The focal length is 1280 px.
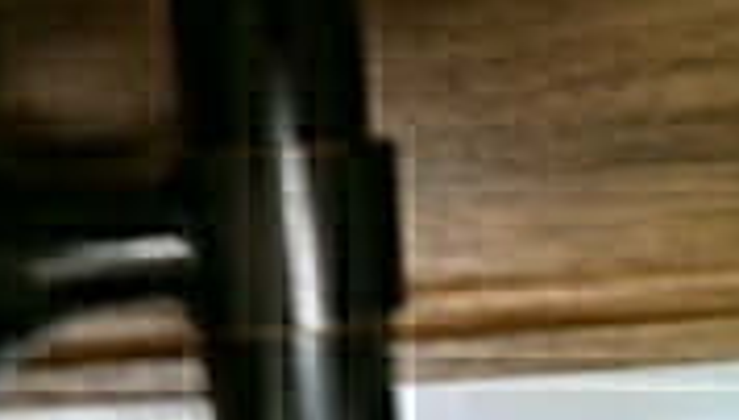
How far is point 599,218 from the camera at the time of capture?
218 millimetres

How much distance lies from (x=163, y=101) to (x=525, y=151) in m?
0.06

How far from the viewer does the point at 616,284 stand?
0.720 ft

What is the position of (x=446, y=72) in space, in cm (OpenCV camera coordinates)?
(1.3, -2.3, 21.2)

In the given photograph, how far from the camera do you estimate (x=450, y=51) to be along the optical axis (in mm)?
212

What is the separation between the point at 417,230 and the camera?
214 mm

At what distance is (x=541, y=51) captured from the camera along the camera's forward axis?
21.4 centimetres

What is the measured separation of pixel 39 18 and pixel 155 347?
0.06m

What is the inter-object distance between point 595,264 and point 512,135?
2.5cm

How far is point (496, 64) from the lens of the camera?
0.21 metres

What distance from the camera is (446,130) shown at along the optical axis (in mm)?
213

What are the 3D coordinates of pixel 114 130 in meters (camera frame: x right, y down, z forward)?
(-0.041, -0.013, 0.204)

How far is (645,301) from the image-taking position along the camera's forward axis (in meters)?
0.22

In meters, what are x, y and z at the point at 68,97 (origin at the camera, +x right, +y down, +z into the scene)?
(-0.048, -0.018, 0.202)

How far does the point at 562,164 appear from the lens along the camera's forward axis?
0.22m

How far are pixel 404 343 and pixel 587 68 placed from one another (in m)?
0.05
